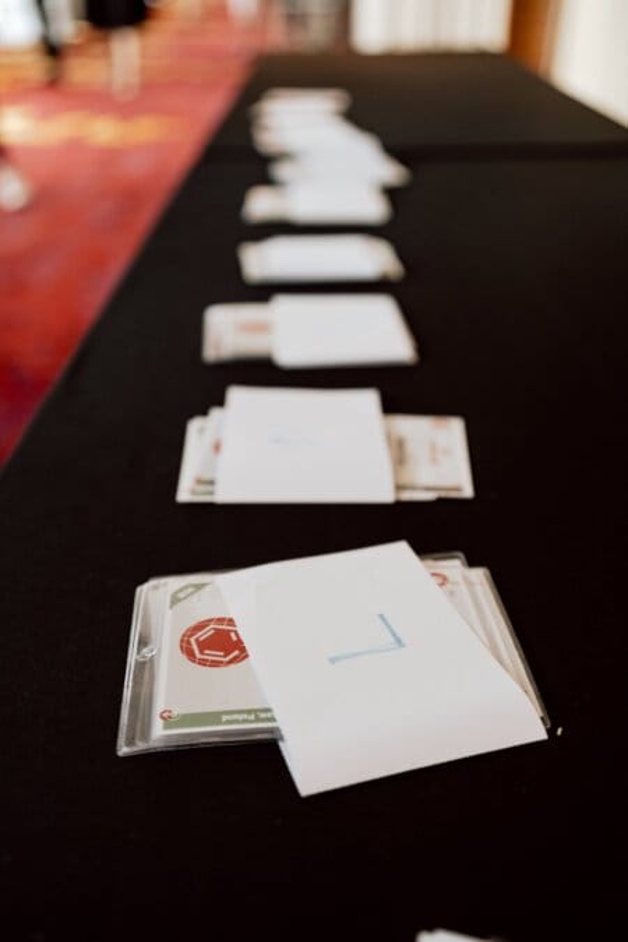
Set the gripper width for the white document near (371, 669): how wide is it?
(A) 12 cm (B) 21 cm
A
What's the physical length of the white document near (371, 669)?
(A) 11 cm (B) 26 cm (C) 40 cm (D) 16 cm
D
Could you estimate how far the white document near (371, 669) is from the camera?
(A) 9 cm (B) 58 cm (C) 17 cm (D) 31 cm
B
